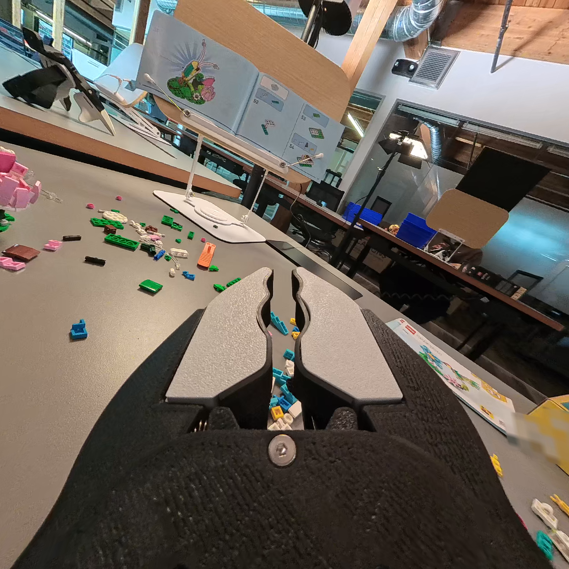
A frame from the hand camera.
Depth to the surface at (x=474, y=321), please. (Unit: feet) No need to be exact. Roughly 11 feet.
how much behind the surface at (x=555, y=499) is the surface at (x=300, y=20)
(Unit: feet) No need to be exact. Roughly 10 feet.
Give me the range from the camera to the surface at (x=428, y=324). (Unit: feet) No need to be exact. Roughly 11 feet.
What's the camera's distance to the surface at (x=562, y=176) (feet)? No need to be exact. Roughly 9 feet.
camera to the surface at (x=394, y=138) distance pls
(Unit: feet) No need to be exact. Roughly 5 feet.
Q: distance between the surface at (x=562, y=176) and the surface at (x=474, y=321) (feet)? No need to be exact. Roughly 6 feet.
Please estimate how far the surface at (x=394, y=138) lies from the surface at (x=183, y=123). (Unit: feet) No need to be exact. Roughly 5 feet.
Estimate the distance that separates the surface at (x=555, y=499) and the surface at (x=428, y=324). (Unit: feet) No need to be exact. Roughly 12 feet.
